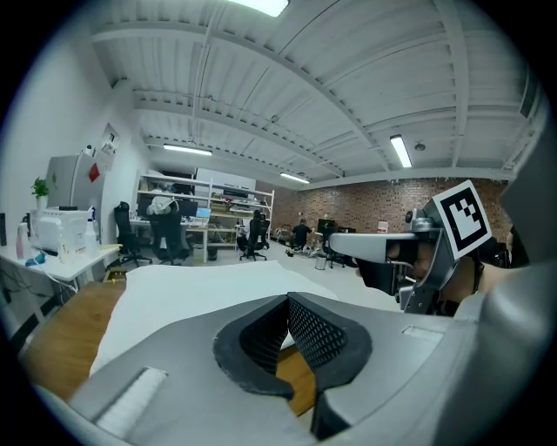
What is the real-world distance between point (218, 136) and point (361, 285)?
4520mm

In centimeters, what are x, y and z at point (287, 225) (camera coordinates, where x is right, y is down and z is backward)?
(28.2, -7.6, -621.7)

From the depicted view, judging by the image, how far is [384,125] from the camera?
151.8cm

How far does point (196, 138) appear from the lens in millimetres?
2594

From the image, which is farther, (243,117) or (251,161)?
(251,161)

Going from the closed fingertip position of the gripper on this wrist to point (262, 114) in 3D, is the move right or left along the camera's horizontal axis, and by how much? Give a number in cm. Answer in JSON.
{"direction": "left", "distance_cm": 34.8}

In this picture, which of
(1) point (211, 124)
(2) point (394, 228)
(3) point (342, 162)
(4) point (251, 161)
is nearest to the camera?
(1) point (211, 124)

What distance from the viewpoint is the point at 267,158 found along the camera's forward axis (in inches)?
144.06

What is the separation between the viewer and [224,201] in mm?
3414

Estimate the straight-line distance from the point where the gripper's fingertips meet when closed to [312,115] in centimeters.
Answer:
259.4

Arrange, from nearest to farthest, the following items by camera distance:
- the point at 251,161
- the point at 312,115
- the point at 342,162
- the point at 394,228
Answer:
the point at 312,115 < the point at 394,228 < the point at 342,162 < the point at 251,161

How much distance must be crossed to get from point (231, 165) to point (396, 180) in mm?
4830

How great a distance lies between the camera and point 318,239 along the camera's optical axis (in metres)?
4.43

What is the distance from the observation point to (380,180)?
9.781 feet

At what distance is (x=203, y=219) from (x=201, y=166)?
2001 mm

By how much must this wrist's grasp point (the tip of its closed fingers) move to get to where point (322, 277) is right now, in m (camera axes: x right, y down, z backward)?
(0.834, 0.997, -2.434)

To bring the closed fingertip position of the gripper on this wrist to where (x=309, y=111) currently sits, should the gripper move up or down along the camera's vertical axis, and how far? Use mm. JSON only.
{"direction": "up", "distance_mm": 1934}

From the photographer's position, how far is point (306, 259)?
3.72m

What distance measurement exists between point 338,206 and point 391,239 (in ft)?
14.44

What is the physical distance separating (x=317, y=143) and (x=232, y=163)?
271.4 centimetres

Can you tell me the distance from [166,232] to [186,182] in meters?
2.17

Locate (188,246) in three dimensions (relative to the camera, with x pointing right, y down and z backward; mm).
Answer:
(-1426, 308, -1740)

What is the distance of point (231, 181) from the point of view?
18.428 ft

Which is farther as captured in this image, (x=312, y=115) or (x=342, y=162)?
(x=342, y=162)

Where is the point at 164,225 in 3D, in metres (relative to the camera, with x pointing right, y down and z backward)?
(-1.583, -0.022, -1.409)

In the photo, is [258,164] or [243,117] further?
[258,164]

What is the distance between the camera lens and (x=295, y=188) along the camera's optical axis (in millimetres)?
5434
